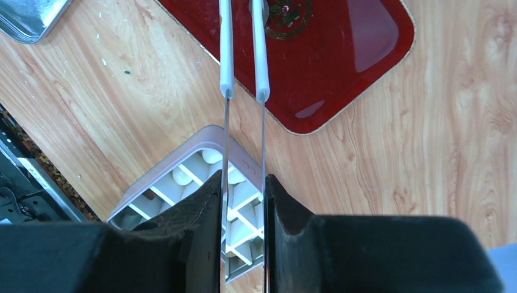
Q: If the red tray near (347, 39) were nudged toward the picture's centre line, which way would it travel, right or left?
A) right
B) left
A: B
Q: If the image were rotated by four quarter turns, would the silver tray near (29, 16) sit on the right or left?
A) left
B) right
A: A
